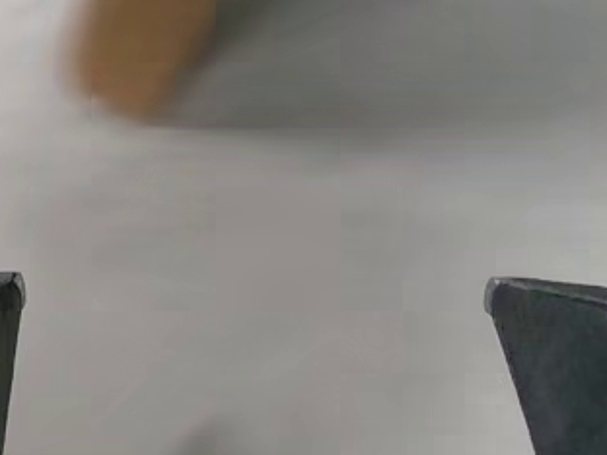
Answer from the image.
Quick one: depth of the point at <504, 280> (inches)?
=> 4.1 inches
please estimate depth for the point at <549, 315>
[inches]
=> 3.6 inches
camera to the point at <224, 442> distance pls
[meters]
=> 0.125 meters
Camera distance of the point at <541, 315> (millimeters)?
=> 94 millimeters
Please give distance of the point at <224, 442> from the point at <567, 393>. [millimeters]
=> 59 millimeters
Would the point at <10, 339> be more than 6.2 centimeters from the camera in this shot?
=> yep
